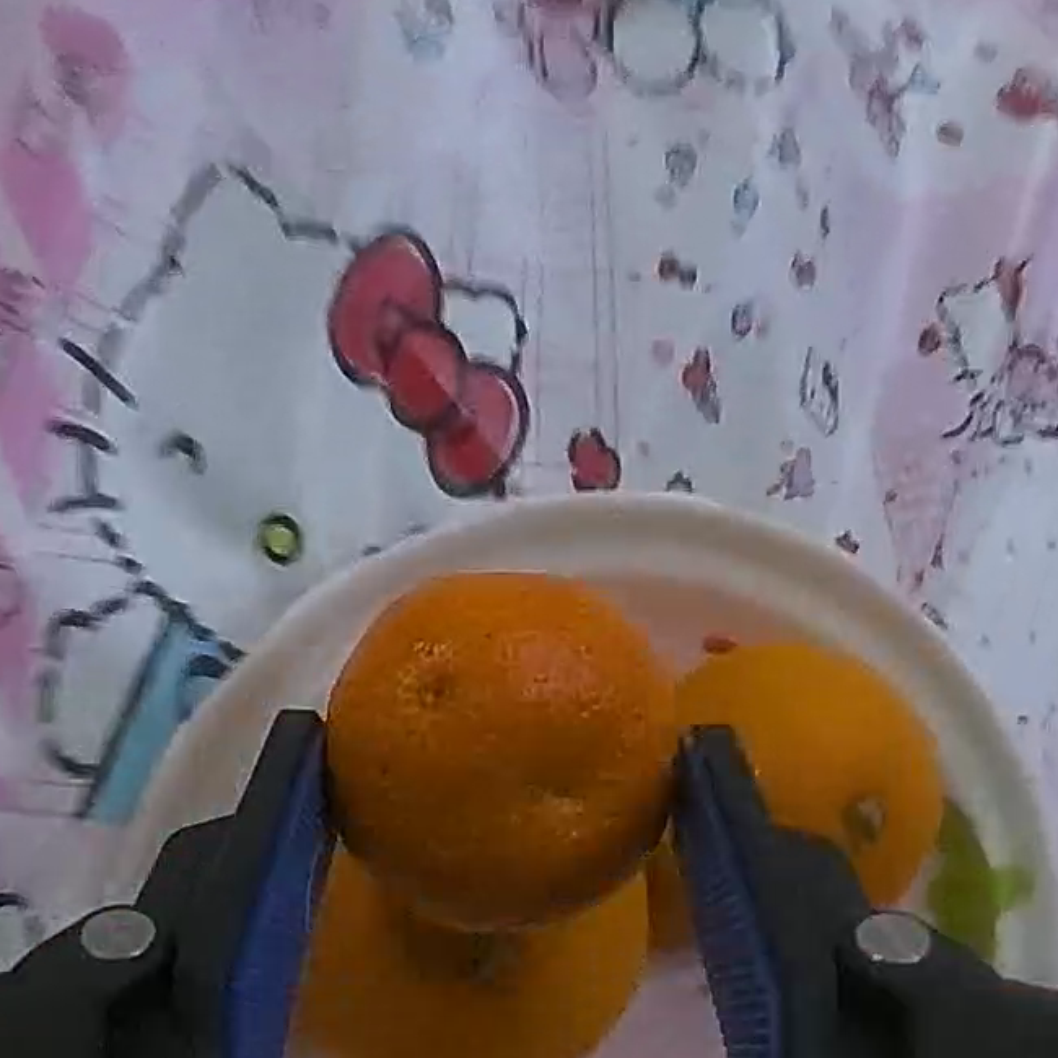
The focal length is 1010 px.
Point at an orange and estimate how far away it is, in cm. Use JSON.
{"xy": [498, 723], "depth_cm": 10.5}
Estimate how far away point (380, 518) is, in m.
0.197
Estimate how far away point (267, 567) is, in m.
0.187
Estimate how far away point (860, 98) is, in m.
0.271
